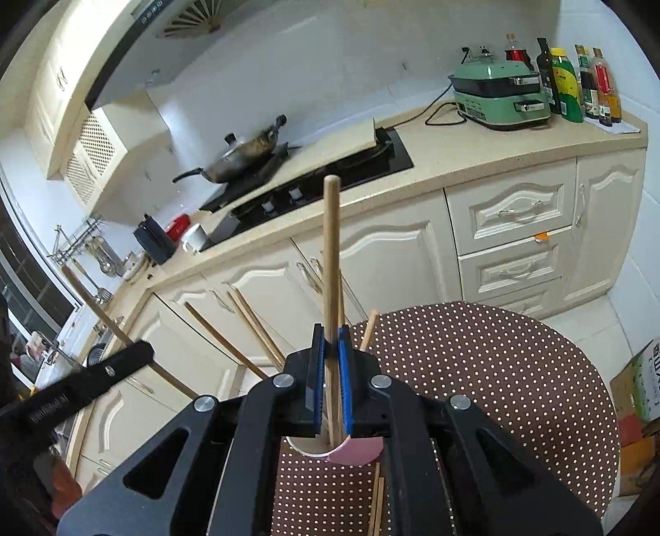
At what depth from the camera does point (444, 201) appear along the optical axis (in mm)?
516

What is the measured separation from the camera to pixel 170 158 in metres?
1.072

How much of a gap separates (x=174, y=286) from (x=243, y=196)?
493 millimetres

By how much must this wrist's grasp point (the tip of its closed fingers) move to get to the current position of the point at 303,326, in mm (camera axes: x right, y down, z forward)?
(-100, 181, 816)

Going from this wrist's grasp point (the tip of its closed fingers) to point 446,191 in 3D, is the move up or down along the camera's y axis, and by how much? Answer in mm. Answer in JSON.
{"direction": "up", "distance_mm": 208}

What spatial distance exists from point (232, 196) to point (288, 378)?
0.763 m

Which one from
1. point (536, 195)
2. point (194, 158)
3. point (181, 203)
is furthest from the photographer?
point (181, 203)

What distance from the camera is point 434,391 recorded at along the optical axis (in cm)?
27.6

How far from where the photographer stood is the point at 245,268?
75.7 cm

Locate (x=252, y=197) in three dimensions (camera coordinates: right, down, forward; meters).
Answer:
(-0.228, -0.212, 0.706)

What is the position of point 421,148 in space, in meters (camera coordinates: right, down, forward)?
(0.251, -0.329, 0.602)

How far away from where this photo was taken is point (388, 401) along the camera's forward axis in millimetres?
69

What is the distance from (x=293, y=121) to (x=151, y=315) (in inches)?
41.17

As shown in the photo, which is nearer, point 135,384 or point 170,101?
point 135,384

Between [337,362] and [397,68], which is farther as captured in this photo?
[397,68]

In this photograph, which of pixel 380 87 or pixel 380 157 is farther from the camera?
pixel 380 87

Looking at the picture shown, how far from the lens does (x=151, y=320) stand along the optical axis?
2.968 ft

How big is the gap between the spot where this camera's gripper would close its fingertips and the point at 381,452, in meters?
0.228

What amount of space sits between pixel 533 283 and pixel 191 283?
121.4 centimetres

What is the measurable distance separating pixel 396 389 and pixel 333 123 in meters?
1.065

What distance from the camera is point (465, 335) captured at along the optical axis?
0.307 metres

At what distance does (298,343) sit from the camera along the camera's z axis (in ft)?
3.425

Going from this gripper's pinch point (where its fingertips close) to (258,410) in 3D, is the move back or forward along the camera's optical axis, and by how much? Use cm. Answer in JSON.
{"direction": "back", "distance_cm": 6.7}

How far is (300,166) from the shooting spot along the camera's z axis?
681 millimetres

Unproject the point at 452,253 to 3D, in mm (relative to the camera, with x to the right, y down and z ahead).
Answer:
(324, -42, 615)

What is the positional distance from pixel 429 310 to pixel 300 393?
1.108ft

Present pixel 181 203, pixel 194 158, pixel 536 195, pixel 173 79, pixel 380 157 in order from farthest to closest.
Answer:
pixel 181 203
pixel 194 158
pixel 173 79
pixel 380 157
pixel 536 195
